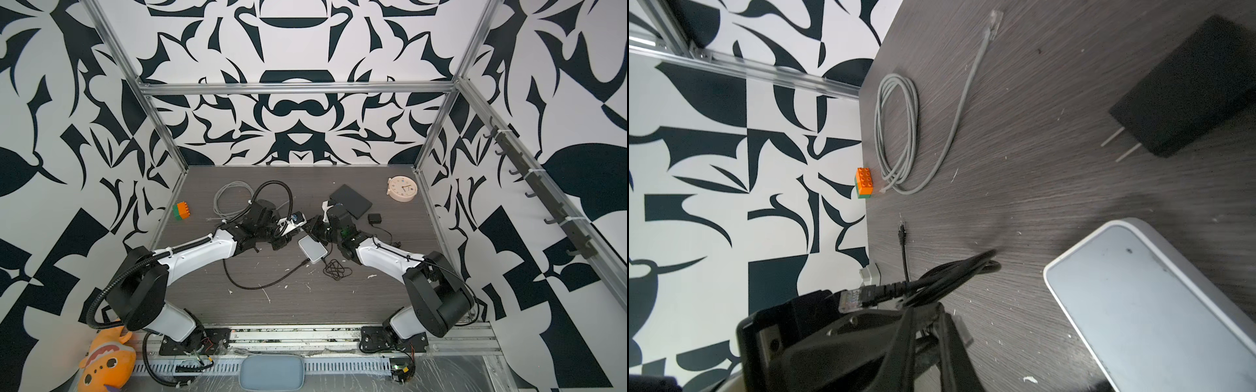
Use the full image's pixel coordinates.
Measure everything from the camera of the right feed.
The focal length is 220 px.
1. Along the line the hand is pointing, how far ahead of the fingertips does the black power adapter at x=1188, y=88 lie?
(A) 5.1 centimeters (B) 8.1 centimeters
A
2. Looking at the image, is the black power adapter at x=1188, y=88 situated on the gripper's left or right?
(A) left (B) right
B
